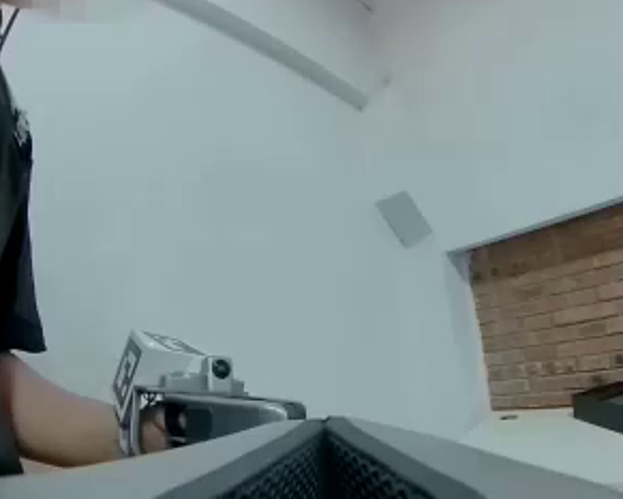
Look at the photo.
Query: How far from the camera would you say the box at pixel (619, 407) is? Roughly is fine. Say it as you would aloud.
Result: Six hundred twenty millimetres.
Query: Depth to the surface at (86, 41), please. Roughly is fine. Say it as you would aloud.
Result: Six hundred ninety-nine millimetres.
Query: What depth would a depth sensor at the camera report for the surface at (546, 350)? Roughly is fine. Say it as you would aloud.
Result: One thousand thirteen millimetres.
